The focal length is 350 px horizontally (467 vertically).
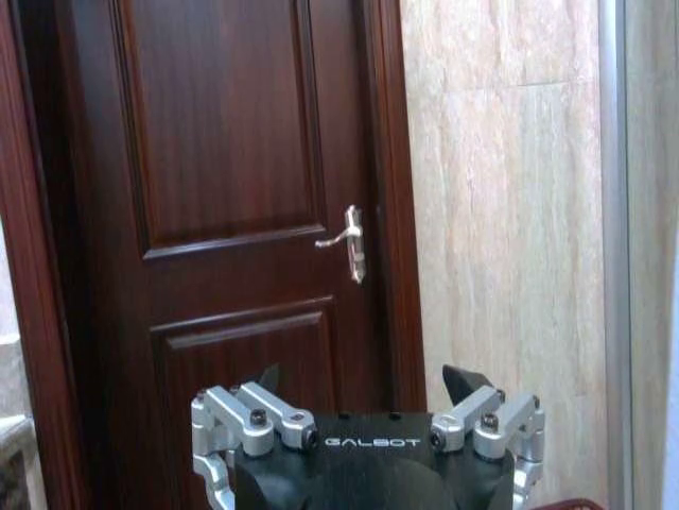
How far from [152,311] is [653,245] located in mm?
1188

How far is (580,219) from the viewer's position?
2.768 ft

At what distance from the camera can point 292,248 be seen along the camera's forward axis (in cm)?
85.0

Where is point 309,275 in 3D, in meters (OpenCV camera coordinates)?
(-0.088, 0.034, 0.858)

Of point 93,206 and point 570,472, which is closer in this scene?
point 93,206

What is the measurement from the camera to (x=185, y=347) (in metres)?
0.824

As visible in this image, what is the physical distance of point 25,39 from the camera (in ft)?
2.207

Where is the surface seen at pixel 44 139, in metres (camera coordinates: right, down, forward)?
(-0.605, -0.176, 0.688)

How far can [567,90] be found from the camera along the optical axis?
0.827 m

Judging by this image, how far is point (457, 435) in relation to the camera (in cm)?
12.2

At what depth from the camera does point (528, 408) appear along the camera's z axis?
14.0cm

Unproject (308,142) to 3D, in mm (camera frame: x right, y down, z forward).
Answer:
(-90, -211, 847)

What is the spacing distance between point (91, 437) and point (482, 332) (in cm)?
90.2

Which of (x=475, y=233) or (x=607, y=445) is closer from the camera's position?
(x=475, y=233)

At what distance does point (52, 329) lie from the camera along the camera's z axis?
2.235ft

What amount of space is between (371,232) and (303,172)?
0.200 m

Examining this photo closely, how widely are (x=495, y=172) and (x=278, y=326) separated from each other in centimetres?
59.2

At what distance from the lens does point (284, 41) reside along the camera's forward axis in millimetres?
829

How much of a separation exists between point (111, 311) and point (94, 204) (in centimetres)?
18.9

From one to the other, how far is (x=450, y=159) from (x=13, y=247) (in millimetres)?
908
